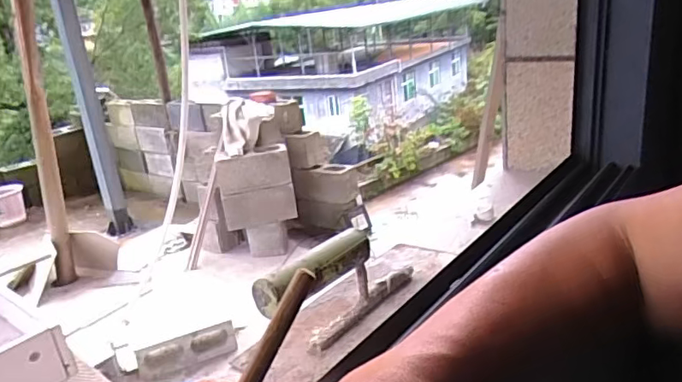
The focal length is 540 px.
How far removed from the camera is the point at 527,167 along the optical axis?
824 millimetres

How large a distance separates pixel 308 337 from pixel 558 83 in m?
0.524

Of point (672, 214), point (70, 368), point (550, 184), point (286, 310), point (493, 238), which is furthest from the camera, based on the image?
point (70, 368)

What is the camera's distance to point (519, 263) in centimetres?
29.2

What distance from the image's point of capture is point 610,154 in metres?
0.726

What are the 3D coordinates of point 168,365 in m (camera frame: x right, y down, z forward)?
(-0.741, 0.749, 2.314)

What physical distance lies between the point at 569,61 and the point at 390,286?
43.8 cm

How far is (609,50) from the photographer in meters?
0.720

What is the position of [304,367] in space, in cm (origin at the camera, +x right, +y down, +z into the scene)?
(-2.9, 14.1, 43.0)

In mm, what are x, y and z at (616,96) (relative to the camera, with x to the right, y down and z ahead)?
(367, -125, 719)

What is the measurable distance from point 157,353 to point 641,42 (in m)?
2.201

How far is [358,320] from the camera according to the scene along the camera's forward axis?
0.478 meters

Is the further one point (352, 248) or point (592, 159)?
point (592, 159)

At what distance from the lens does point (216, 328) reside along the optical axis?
2407 mm

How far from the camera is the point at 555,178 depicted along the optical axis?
70.8 cm

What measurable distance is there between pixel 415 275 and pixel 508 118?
386mm

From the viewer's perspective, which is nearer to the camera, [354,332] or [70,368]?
[354,332]

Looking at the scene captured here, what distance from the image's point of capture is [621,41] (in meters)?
0.711

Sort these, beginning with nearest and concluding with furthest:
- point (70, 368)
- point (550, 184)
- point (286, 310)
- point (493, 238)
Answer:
point (286, 310) < point (493, 238) < point (550, 184) < point (70, 368)

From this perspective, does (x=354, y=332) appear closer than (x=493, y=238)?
Yes

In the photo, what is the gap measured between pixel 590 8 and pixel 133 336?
2510mm

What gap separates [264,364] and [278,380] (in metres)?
0.258

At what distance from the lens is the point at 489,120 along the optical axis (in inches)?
39.88
